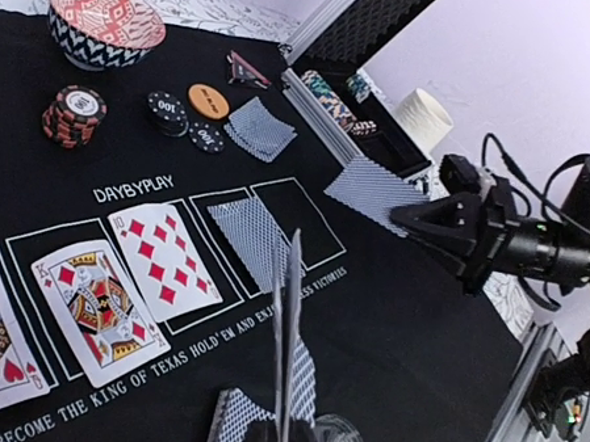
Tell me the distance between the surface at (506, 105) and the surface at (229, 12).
20.9 inches.
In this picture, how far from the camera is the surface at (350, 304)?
15.9 inches.
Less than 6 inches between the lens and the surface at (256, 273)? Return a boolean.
False
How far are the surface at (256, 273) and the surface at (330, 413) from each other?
4.9 inches.
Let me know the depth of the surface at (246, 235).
14.7 inches.
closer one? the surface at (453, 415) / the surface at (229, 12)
The surface at (453, 415).
